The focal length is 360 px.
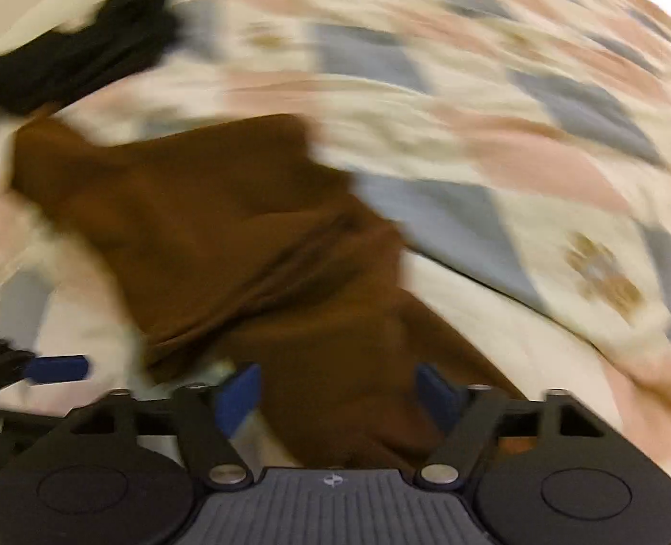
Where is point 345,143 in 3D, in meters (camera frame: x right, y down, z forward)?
(0.009, -0.130, 0.345)

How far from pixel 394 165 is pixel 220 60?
0.967 feet

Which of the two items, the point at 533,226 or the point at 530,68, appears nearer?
the point at 533,226

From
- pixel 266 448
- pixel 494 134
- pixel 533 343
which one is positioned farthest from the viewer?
pixel 494 134

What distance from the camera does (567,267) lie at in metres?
0.247

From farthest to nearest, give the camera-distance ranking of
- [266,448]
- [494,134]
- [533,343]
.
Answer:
[494,134], [533,343], [266,448]

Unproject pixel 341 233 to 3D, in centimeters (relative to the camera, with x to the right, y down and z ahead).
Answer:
(0.4, -2.7, 23.9)

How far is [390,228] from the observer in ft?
0.868

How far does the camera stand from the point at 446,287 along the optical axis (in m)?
0.257

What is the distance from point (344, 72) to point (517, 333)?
0.341 m

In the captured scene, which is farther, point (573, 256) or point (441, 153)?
point (441, 153)

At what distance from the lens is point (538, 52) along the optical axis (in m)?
0.382

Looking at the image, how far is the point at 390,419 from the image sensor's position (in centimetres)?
19.2

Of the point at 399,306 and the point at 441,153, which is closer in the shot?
the point at 399,306

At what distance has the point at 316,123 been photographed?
358 millimetres

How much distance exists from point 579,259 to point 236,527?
0.991 feet

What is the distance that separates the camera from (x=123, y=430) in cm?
6.5

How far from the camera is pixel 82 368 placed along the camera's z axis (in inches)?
7.54

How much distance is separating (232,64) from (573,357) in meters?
0.505

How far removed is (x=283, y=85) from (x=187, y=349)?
0.324 m

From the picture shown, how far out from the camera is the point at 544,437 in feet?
0.202

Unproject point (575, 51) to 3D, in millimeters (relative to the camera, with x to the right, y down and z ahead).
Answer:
(358, -339, 369)

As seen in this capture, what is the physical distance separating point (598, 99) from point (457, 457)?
1.552 ft
